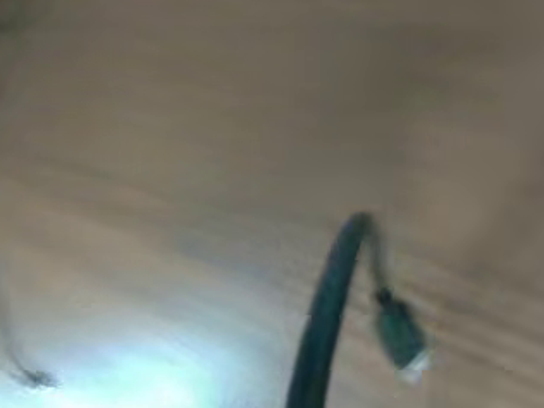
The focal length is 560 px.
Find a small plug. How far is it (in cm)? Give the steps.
Location: (396, 326)
Opposite edges: (376, 293), (421, 371)
Span in the image = sqrt((421 - 376)**2 + (371 - 293)**2) = 90 px
True span ~ 4.7 cm
Depth = focal length * true span / span in the image = 560 * 4.7 / 90 = 29.2 cm
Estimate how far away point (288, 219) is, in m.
0.35
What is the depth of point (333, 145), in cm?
34.0
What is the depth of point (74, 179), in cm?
50.6
